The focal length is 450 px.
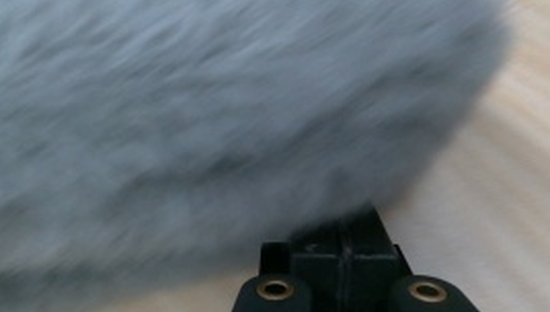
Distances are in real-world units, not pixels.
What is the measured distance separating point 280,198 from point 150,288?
5.5 centimetres

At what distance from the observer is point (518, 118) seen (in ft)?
0.434

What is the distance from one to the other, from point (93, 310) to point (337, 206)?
7.3 centimetres

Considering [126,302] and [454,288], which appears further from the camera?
[126,302]

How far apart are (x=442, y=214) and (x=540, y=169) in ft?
0.105

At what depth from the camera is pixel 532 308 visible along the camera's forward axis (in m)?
0.107

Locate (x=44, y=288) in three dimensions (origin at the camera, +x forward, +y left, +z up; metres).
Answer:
(0.105, 0.055, -0.032)

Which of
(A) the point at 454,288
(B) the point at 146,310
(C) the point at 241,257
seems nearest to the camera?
(A) the point at 454,288

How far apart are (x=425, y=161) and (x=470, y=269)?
1.28 inches

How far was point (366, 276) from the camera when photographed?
0.243ft

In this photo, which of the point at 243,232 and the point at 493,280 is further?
the point at 493,280

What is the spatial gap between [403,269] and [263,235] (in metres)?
0.026

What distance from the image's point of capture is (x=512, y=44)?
0.473ft

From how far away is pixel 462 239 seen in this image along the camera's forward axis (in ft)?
0.382

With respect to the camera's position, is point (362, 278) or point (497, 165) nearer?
point (362, 278)

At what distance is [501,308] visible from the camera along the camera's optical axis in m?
0.108

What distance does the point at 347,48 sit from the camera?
76mm

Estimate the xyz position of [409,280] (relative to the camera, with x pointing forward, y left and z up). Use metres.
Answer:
(0.072, -0.022, -0.020)

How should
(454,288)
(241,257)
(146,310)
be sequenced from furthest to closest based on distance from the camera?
(146,310), (241,257), (454,288)

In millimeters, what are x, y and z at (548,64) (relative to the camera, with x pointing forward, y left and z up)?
(140, -86, 28)

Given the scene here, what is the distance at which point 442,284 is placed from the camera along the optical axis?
7.0cm

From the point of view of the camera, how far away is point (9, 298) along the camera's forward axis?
0.365 ft

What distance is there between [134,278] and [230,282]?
0.027 m
